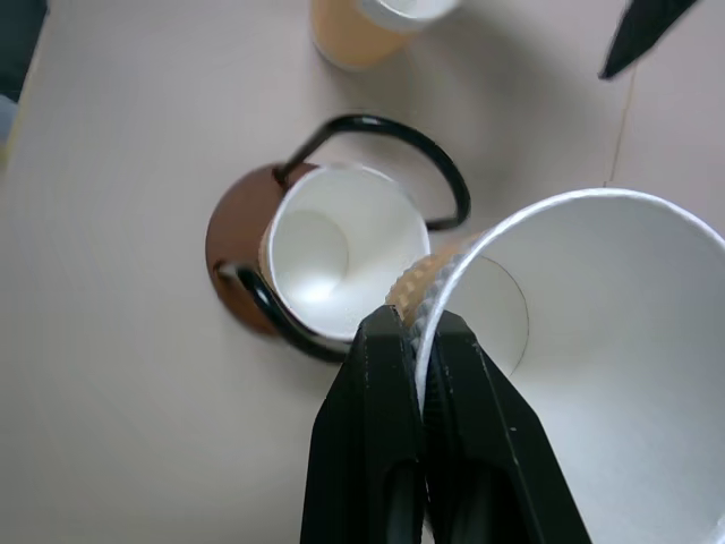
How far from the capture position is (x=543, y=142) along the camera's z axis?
35.8cm

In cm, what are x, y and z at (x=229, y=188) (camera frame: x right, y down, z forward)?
(-7.5, -4.9, 26.2)

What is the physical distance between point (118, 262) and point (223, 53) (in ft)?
0.446

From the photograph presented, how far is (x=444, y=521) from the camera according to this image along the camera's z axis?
6.3cm

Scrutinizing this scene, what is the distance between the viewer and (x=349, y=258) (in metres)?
0.265

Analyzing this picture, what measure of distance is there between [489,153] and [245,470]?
276mm

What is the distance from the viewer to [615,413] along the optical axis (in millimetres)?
112

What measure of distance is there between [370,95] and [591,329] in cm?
22.7

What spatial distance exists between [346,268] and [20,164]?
7.03 inches

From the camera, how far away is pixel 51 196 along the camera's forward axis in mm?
233

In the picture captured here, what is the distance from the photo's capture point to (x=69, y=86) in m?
0.235

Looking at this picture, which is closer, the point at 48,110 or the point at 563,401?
the point at 563,401

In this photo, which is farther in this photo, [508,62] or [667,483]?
[508,62]

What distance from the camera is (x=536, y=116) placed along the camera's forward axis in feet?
1.163

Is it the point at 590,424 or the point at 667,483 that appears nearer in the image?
the point at 667,483

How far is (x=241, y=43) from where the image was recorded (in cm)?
26.8

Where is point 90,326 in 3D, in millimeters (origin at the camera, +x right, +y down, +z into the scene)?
(-145, 30, 241)

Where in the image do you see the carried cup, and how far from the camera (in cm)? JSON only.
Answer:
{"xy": [590, 341], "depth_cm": 12.3}
